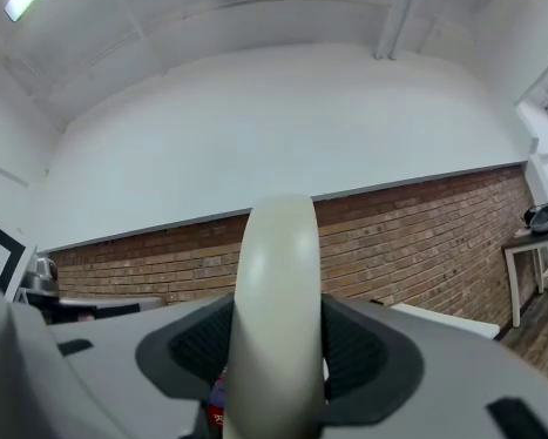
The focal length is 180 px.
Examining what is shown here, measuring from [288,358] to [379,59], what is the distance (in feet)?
7.868

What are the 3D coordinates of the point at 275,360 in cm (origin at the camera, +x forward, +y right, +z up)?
(8.6, 0.0, -8.0)

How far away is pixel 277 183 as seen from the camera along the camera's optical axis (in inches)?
37.04

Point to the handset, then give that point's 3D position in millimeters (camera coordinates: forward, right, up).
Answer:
(275, 297), at (101, 1, -46)

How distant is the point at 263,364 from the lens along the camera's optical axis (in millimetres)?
86

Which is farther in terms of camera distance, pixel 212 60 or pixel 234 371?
pixel 212 60

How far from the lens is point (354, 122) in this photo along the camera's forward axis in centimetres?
103.5

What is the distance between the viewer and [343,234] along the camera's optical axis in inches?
38.78

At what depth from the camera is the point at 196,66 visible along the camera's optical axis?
136.9 centimetres

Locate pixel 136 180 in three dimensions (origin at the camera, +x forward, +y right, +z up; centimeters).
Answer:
(102.7, -94.6, 25.8)

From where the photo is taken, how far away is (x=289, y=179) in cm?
94.5

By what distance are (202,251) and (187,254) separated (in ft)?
0.339

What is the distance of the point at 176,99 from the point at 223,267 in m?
1.441

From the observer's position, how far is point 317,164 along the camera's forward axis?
37.75 inches

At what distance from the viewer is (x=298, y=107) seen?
3.594 feet

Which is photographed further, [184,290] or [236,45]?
[236,45]

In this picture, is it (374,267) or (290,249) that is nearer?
(290,249)

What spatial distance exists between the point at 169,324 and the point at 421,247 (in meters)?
1.308
